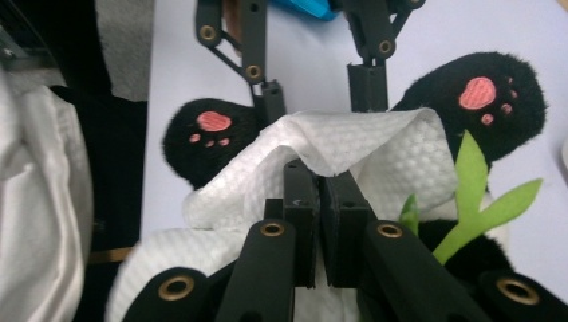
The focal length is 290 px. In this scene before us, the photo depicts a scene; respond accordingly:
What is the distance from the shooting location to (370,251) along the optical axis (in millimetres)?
65

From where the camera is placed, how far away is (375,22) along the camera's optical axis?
0.12m

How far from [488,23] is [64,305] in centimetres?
52.5

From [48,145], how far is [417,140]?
31.8 centimetres

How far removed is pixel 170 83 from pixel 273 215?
0.23 metres

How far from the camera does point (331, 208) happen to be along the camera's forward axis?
0.08 m

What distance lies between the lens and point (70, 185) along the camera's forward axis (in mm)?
266

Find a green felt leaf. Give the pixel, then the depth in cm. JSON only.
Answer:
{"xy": [473, 195], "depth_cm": 8.6}

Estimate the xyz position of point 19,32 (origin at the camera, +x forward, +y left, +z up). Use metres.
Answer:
(1.130, 1.031, 0.499)

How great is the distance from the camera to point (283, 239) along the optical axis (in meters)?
0.07

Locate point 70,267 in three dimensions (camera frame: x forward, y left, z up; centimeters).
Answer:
(24.3, 18.0, -9.0)

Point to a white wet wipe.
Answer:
(375, 152)

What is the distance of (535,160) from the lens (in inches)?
10.14

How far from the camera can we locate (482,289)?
53mm

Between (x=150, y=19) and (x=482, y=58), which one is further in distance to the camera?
(x=150, y=19)

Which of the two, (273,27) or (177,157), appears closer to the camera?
(177,157)

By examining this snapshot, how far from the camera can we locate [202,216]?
0.323 ft

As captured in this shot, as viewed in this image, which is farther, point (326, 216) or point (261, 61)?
point (261, 61)

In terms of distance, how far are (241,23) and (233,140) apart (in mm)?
45
